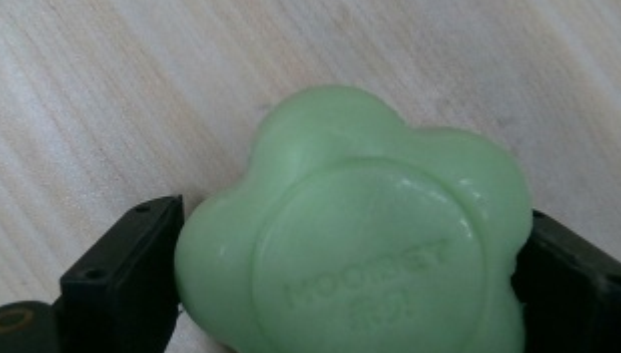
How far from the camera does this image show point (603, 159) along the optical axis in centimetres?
11.2

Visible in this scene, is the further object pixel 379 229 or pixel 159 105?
pixel 159 105

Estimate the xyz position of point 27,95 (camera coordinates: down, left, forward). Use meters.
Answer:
(-0.019, 0.067, 0.100)

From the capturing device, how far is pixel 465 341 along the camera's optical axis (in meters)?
0.063

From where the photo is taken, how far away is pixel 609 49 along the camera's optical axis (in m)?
0.111

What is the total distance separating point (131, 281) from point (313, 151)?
3.4cm

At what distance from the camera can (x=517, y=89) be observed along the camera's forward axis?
0.110m

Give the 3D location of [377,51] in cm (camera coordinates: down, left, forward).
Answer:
(-3.0, -1.6, 10.6)

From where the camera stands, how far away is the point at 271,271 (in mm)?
61

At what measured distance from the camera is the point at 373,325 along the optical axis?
0.199ft

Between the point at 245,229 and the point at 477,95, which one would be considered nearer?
the point at 245,229

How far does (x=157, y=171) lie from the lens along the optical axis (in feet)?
0.336

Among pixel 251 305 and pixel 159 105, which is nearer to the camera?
pixel 251 305

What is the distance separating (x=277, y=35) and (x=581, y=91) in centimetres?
7.6

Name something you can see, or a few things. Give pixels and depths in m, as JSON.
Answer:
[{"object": "pale green flower-shaped soap", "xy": [359, 271], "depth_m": 0.060}]

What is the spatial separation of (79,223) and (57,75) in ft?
0.116

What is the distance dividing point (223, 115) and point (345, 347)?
0.207 ft

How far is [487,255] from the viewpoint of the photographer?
0.065 meters
